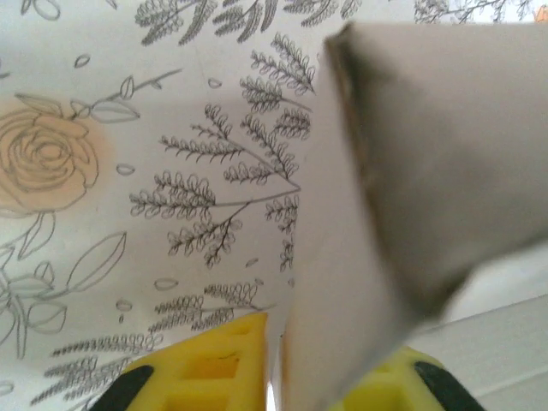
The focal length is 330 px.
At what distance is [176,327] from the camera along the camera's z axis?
0.352 ft

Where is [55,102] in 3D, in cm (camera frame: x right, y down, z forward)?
(-5.7, -2.7, 8.6)

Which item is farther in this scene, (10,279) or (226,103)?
(226,103)

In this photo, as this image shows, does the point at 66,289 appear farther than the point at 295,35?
No

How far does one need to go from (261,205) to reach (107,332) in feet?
0.202

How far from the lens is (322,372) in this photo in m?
0.062

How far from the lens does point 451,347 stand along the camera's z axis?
0.151 m

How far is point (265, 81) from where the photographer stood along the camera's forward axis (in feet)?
0.368

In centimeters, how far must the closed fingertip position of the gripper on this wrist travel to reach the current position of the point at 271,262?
3.1

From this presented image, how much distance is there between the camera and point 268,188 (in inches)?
4.61

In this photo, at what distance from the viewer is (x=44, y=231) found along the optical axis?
88 millimetres

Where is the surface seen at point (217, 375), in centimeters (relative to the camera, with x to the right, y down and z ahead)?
(-1.3, 3.7, 7.3)

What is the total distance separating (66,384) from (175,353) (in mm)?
51

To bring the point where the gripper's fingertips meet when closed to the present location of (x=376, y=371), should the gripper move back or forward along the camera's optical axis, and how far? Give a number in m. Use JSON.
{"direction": "back", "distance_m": 0.030}

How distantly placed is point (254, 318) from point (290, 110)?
0.071 metres

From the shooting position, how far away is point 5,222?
84 mm

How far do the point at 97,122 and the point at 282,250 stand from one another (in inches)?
2.83

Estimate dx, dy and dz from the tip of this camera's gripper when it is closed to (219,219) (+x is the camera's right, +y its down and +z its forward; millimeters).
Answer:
(-21, -30, 16)

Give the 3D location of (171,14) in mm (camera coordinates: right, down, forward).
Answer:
(-31, -56, 96)

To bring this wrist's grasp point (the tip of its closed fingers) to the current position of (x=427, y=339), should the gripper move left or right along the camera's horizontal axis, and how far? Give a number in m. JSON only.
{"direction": "right", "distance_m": 0.065}

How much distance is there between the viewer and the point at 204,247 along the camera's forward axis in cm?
10.9

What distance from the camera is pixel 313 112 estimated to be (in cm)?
12.2

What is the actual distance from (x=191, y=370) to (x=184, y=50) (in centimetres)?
8.6

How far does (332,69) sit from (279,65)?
0.022m
